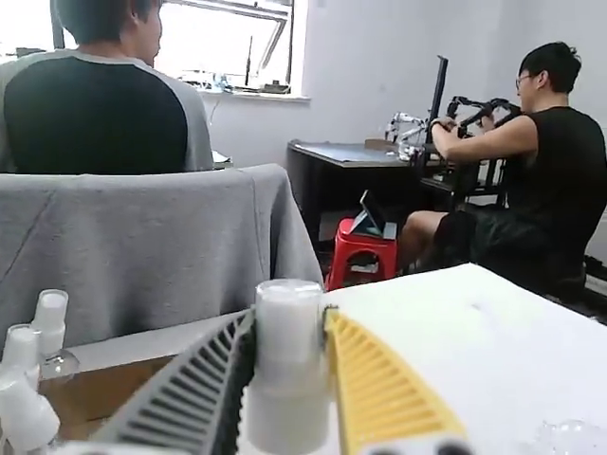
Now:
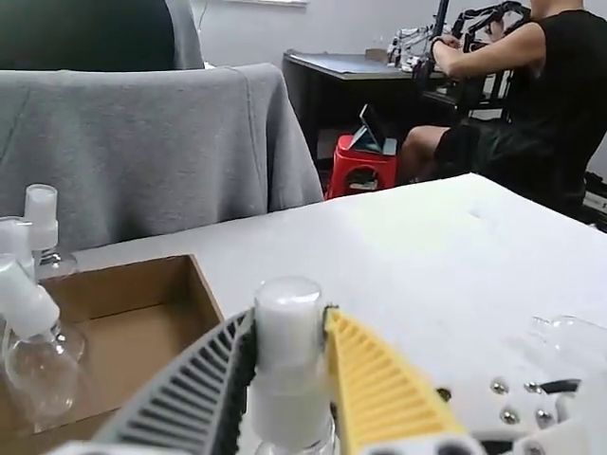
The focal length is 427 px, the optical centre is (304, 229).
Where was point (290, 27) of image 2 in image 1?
[294, 120]
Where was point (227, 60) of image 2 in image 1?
[234, 151]
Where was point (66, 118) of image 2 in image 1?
[83, 219]
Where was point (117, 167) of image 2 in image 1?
[126, 262]
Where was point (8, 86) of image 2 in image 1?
[30, 190]
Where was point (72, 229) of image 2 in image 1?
[77, 325]
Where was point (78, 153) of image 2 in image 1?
[90, 250]
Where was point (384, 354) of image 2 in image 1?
on the gripper
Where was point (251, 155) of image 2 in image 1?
[256, 249]
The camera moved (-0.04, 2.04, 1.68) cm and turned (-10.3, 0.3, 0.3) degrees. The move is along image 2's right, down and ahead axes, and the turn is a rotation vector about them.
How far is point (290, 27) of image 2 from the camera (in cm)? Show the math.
Same point in image 1: (294, 120)
Lens distortion: small
Without the rotation = (294, 120) rotated by (10.3, -0.3, -0.3) degrees = (290, 33)
Parallax in y = 33 - 27 = 6 px, too small to triangulate
Depth ≈ 229.2 cm
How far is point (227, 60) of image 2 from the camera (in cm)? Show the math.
Same point in image 1: (234, 151)
Lens distortion: small
Without the rotation = (234, 151) rotated by (10.3, -0.3, -0.3) degrees = (227, 68)
Parallax in y = 68 - 60 = 8 px, too small to triangulate
Depth ≈ 221.0 cm
